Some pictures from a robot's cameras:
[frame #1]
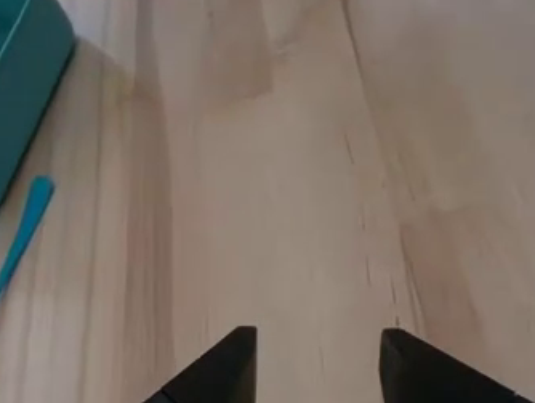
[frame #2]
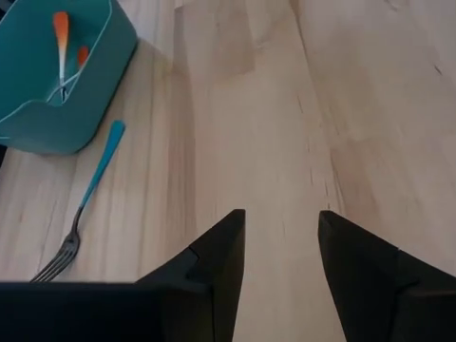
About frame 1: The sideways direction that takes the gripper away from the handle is right.
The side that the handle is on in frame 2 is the left.
